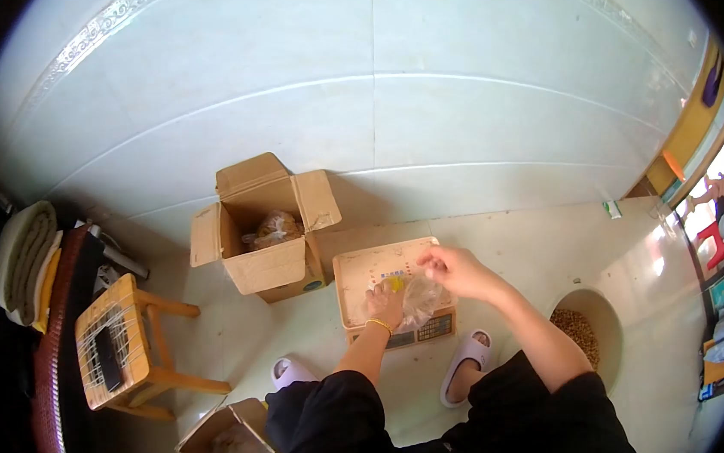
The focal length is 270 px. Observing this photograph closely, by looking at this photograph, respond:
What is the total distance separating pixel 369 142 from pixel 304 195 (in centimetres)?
21.4

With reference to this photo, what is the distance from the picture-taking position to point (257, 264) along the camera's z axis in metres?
0.578

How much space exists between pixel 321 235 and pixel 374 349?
60.1 cm

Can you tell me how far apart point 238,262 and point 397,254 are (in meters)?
0.455

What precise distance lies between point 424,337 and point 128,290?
85.2 centimetres

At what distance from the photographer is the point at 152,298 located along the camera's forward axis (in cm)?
59.4

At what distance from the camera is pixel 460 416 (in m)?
0.621

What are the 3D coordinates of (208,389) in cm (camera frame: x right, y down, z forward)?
(-45.1, 47.0, 57.4)

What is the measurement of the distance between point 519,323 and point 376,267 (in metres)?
0.514

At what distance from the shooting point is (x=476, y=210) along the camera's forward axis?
0.986 metres

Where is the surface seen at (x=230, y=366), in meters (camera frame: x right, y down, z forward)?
(-0.438, 0.459, 0.713)

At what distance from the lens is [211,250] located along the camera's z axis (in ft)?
1.922

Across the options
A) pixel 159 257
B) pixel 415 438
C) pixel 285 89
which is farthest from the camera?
pixel 159 257

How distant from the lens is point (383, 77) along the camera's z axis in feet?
1.669

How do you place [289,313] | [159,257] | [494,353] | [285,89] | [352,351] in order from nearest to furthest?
1. [352,351]
2. [285,89]
3. [494,353]
4. [289,313]
5. [159,257]

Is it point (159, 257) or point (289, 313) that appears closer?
point (289, 313)

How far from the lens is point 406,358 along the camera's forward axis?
0.720m

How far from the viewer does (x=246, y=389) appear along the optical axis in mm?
647

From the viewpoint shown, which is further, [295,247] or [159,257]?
[159,257]

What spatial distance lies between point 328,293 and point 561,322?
74.7cm

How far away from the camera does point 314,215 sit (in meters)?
0.627

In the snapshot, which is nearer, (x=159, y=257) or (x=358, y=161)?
(x=358, y=161)

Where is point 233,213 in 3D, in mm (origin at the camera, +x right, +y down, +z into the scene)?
(-413, -46, 784)
